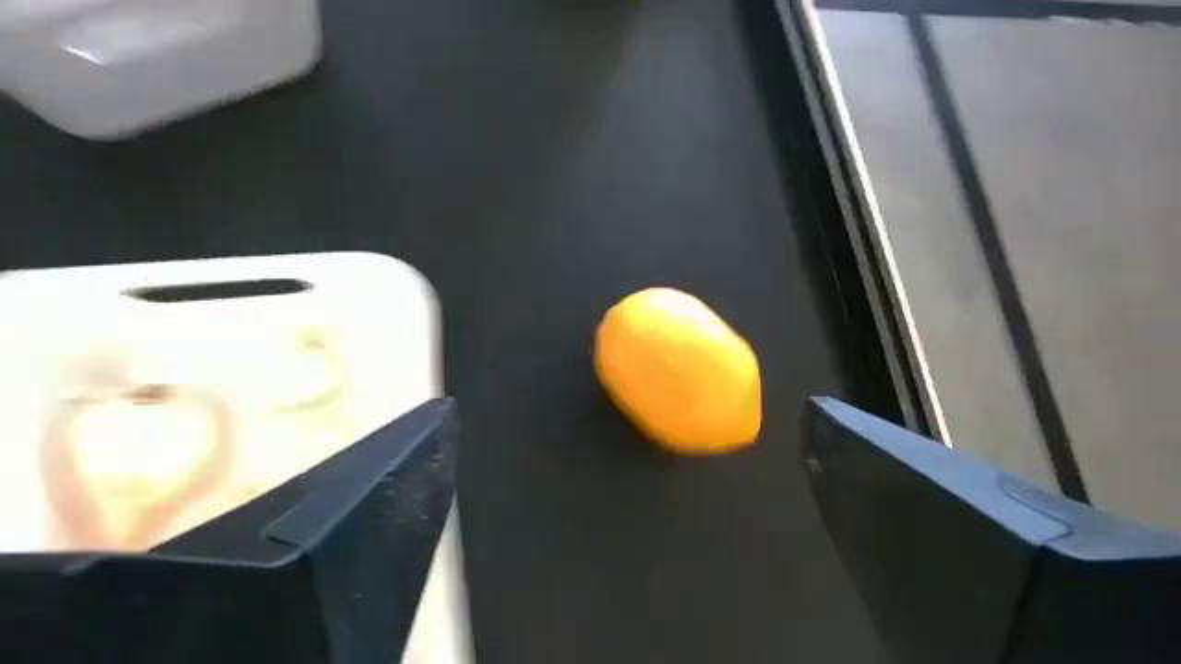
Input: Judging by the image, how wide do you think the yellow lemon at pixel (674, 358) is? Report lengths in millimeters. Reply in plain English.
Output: The width of the yellow lemon at pixel (674, 358) is 56 millimeters.
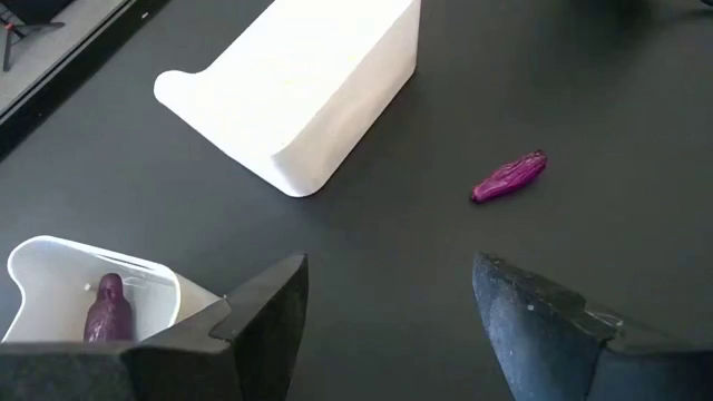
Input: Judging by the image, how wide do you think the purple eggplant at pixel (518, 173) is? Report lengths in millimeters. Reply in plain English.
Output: The width of the purple eggplant at pixel (518, 173) is 20 millimeters.
